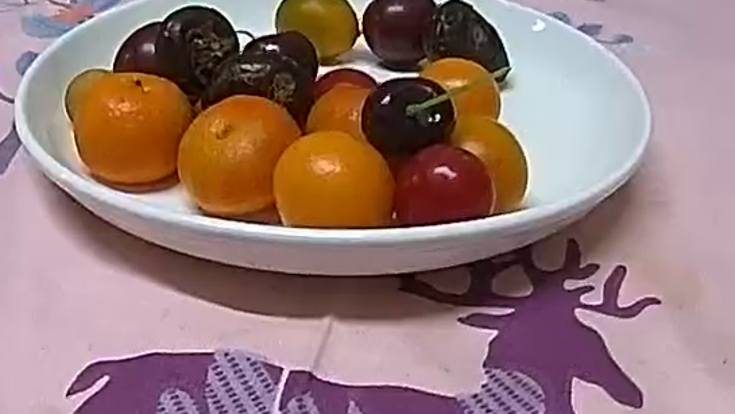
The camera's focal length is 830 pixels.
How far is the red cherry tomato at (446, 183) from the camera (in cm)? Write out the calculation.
Real size ~ 2.9 cm
Edge pixels: (396, 189), (491, 178)
Size in pixels = sqrt((491 - 396)**2 + (189 - 178)**2) = 96 px
Distance from the camera = focal length * real size / size in pixels = 830 * 2.9 / 96 = 25.1 cm
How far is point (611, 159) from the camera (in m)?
0.290
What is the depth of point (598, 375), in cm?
23.5
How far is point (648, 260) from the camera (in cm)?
28.0
